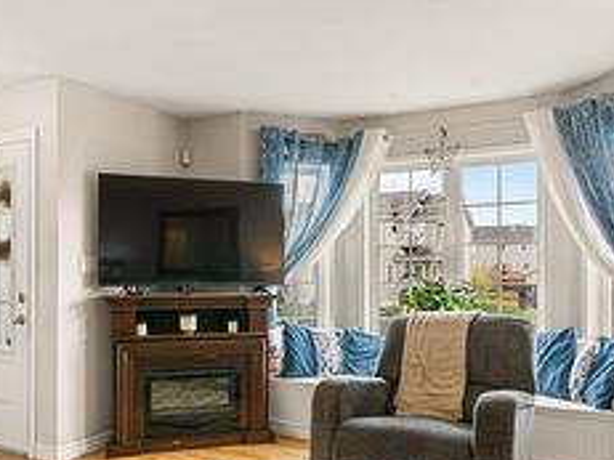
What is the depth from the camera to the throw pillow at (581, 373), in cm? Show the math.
Opposite edges: (593, 336), (570, 399)
Actual size across the line of sight ≈ 39.6 cm
Size in pixels = √((593 − 570)² + (399 − 336)²) = 67 px
Focal length ≈ 620 px
Distance = focal length × actual size ÷ size in pixels = 620 × 39.6 ÷ 67 = 366.4 cm
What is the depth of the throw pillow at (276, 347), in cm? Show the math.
Opposite edges: (275, 324), (276, 376)
Actual size across the line of sight ≈ 36.9 cm
Size in pixels = √((276 − 275)² + (376 − 324)²) = 52 px
Distance = focal length × actual size ÷ size in pixels = 620 × 36.9 ÷ 52 = 440.0 cm
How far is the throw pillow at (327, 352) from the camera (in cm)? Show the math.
Opposite edges: (324, 327), (328, 377)
Actual size across the line of sight ≈ 36.4 cm
Size in pixels = √((328 − 324)² + (377 − 327)²) = 50 px
Distance = focal length × actual size ÷ size in pixels = 620 × 36.4 ÷ 50 = 451.4 cm
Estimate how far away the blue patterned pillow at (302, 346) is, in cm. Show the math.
Opposite edges: (299, 324), (299, 377)
Actual size across the line of sight ≈ 38.3 cm
Size in pixels = 377 − 324 = 53 px
Distance = focal length × actual size ÷ size in pixels = 620 × 38.3 ÷ 53 = 448.0 cm
